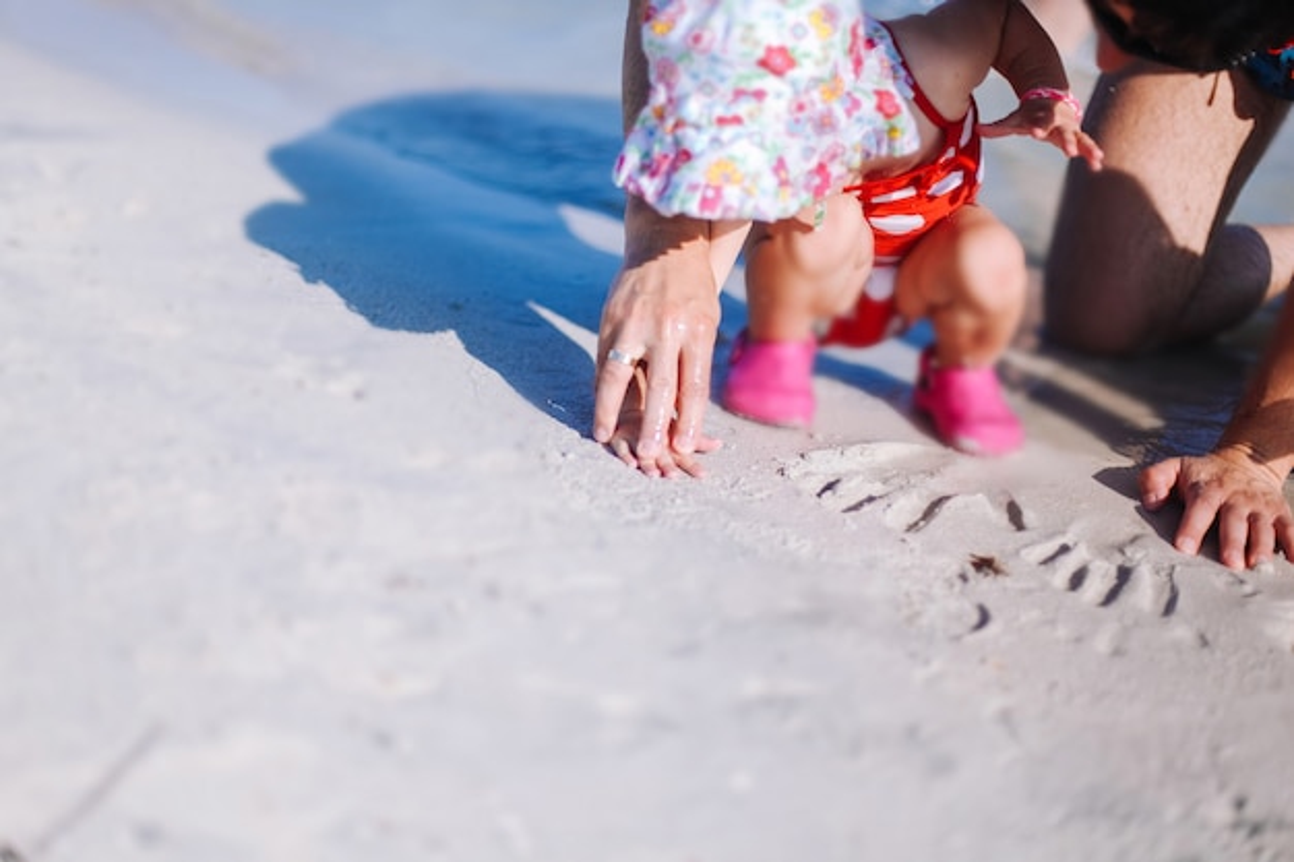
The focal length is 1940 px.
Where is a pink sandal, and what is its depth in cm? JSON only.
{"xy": [968, 408], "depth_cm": 147.0}
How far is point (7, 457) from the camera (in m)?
1.14
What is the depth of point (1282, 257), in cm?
177.7
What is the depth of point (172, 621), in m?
1.05
